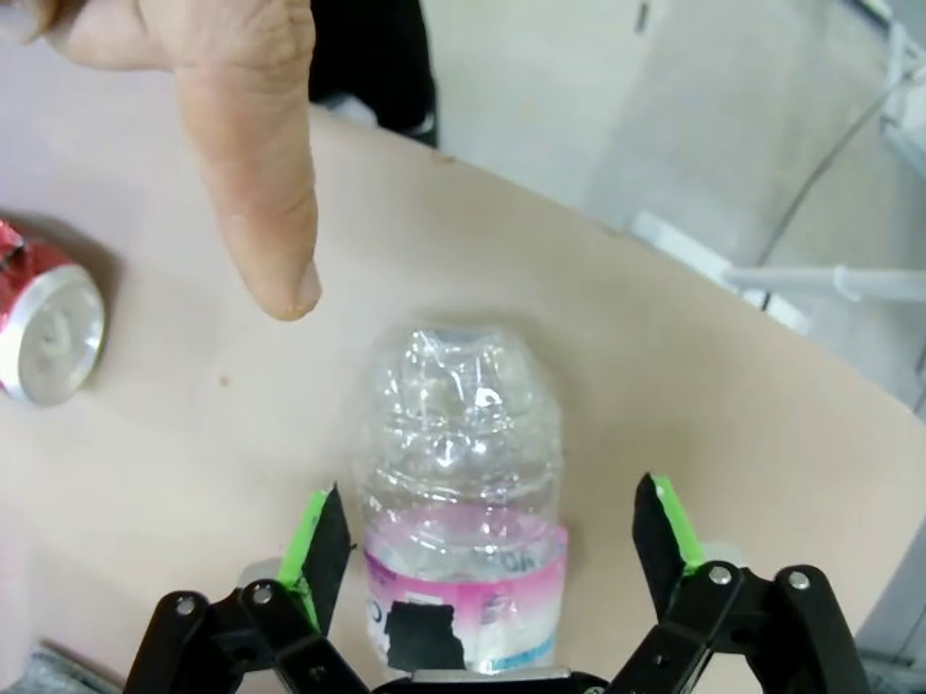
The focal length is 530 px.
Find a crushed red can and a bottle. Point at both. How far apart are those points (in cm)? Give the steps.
Crushed red can: at (52, 314), depth: about 13.4 cm
Bottle: at (460, 441), depth: about 13.3 cm
Offset in the image plane: about 13.6 cm
Depth offset = 13.4 - 13.3 = 0.1 cm
Total distance = sqrt(offset in the image plane^2 + depth offset^2) = sqrt(13.6^2 + 0.1^2) = 13.6 cm
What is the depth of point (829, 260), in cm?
108.6
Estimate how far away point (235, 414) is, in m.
0.167
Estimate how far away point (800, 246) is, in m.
1.084
